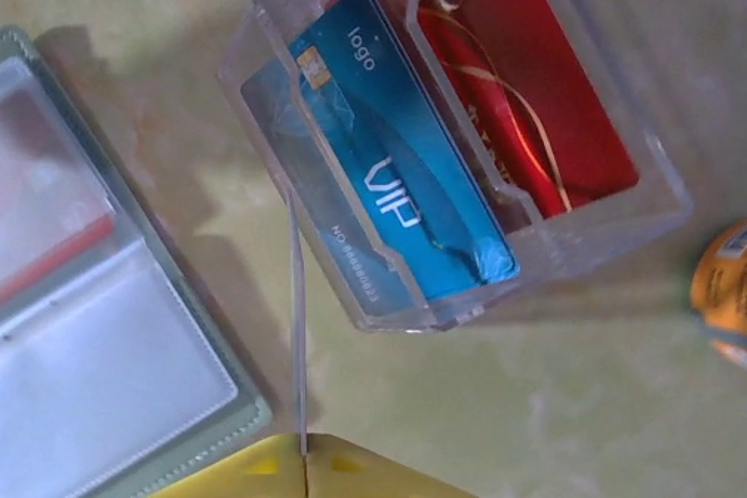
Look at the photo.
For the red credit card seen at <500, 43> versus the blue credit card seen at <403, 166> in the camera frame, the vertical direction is up.
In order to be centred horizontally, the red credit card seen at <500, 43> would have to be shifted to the left.
